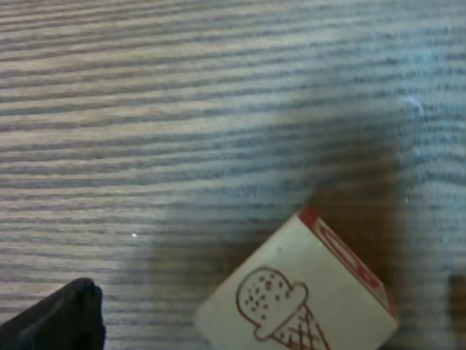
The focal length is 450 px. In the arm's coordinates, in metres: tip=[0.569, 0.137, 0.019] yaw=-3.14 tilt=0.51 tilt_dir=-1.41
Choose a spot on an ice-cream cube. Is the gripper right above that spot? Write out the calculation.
Ice-cream cube: at (297, 308)
Spot straight below the gripper: (299, 306)
Error right in the image ≈ 0.000 m
Error up in the image ≈ 0.002 m
Image right, in the arm's axes = (cos(yaw), sin(yaw)) = (cos(-3.14), sin(-3.14)) = (-1.000, -0.002)
Image up, in the arm's axes = (-sin(yaw), cos(yaw)) = (0.002, -1.000)
Move = error right * image right + error up * image up = 0.000 * (-1.000, -0.002) + 0.002 * (0.002, -1.000) = (0.000, -0.002) m
Goal = tip + move = (0.569, 0.137) + (0.000, -0.002) = (0.569, 0.135) m
Length of the move = sqrt(0.000^2 + (-0.002)^2) = 0.002 m
Lined up (within 0.02 m)? 0.002 < 0.02, so yes
